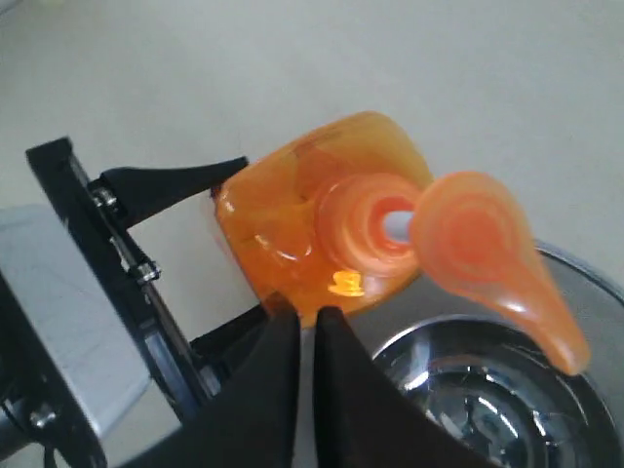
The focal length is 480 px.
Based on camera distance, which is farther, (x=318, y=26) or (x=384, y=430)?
(x=318, y=26)

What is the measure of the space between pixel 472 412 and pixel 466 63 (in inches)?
11.68

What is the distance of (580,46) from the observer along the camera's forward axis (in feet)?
1.37

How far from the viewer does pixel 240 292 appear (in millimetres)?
383

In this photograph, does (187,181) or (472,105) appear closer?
(187,181)

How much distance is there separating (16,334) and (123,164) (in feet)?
1.11

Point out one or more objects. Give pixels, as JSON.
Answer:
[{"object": "white stem", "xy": [395, 227]}]

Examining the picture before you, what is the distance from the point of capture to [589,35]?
421 mm

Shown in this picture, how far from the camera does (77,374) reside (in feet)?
0.46

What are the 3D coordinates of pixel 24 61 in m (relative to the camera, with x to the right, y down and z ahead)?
(-0.317, -0.169, 0.539)

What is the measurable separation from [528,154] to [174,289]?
0.30 m

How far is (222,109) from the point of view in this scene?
1.513ft

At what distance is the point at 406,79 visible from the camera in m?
0.44

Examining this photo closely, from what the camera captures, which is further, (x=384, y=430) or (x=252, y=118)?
(x=252, y=118)

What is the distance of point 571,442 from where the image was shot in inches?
9.94

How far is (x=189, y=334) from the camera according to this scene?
14.79 inches

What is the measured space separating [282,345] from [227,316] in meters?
0.29

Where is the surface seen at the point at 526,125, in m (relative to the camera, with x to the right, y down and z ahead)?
(0.176, -0.073, 0.396)
